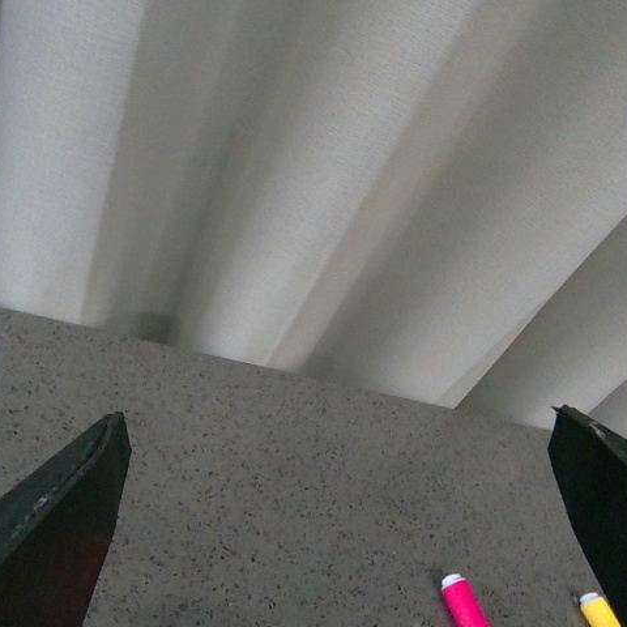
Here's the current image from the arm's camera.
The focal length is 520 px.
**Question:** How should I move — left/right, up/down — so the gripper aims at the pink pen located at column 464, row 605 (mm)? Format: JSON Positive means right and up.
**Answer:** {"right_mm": 94, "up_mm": -218}

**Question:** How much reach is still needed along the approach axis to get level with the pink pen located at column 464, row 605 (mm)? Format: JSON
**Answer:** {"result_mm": 96}

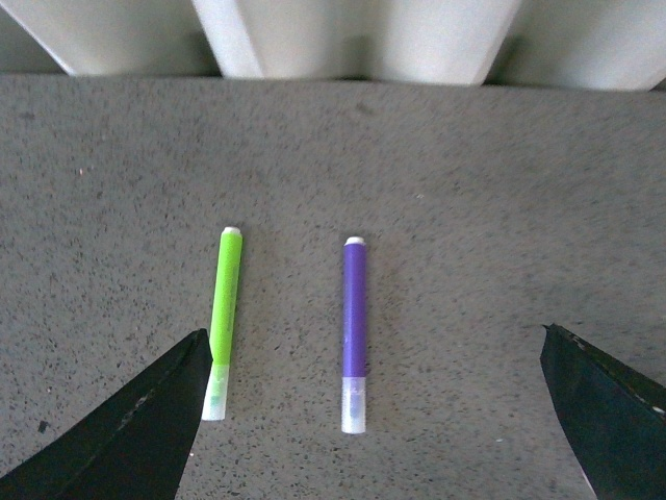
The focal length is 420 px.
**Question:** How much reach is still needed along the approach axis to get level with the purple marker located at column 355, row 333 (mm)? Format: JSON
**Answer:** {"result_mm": 143}

